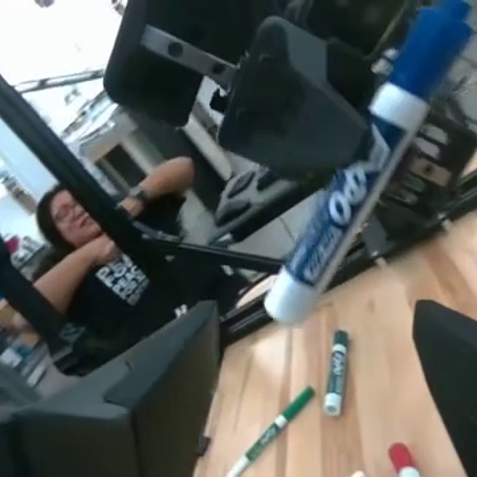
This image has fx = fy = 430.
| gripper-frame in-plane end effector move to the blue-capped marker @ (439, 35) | Right: 36 millimeters, then up: 68 millimeters |
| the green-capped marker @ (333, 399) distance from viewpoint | 461 millimeters |
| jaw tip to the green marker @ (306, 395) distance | 431 millimeters |
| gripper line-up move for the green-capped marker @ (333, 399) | Right: 52 millimeters, then down: 265 millimeters |
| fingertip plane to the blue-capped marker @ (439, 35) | 38 millimeters |
